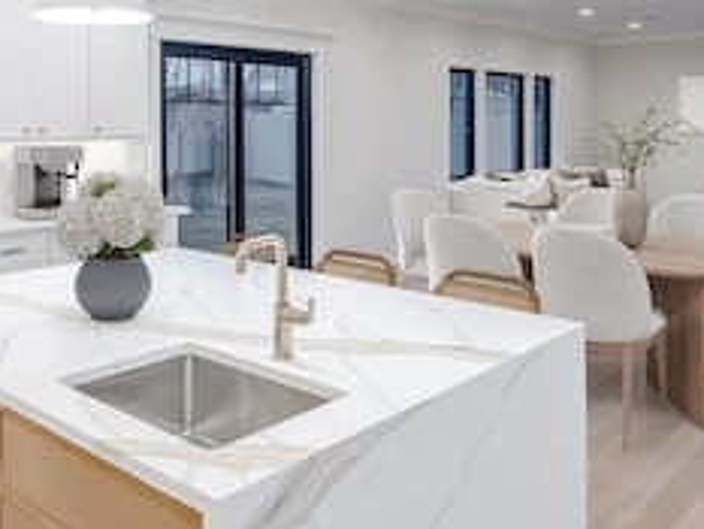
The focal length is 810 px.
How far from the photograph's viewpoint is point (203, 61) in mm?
5576

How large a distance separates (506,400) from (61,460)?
940 mm

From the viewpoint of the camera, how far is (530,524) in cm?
205

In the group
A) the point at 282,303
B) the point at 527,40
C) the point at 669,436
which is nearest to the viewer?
the point at 282,303

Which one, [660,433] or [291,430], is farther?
[660,433]

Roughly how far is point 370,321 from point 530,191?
5243mm

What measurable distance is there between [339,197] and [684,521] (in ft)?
13.3

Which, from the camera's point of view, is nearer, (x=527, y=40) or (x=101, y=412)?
(x=101, y=412)

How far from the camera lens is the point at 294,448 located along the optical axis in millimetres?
1410

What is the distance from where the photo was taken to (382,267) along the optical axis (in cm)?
289

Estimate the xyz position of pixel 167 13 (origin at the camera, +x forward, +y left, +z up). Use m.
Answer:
(4.99, 1.21, 1.63)

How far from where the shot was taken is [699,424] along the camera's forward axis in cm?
411

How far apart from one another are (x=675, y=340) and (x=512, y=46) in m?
5.67

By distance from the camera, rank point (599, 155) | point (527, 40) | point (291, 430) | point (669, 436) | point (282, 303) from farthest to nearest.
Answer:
point (599, 155) → point (527, 40) → point (669, 436) → point (282, 303) → point (291, 430)

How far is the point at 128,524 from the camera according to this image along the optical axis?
1423 millimetres

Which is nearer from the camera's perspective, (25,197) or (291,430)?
(291,430)

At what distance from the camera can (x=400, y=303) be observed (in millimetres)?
2375

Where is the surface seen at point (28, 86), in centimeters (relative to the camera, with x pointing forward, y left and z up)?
(405, 172, 94)

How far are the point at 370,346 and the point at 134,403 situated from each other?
58cm

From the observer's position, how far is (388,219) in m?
7.46

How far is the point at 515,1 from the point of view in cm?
746

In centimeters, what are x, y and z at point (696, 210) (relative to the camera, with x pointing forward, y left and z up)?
(520, -204, 38)

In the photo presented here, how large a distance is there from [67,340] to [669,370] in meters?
3.24
